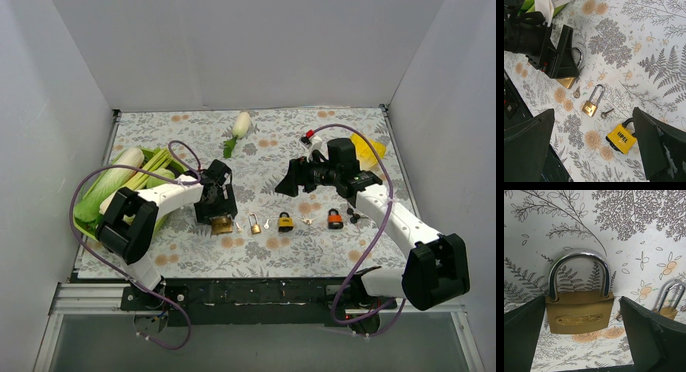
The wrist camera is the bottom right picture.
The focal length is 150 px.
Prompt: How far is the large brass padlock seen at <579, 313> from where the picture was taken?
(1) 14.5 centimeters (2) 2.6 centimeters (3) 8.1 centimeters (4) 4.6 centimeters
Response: 1

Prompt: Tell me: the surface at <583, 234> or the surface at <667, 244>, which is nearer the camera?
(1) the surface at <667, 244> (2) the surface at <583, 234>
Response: 2

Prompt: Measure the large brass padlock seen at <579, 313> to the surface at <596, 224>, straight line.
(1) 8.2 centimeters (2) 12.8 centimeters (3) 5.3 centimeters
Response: 1

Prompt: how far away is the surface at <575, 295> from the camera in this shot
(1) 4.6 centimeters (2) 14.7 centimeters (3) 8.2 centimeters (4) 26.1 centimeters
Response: 2

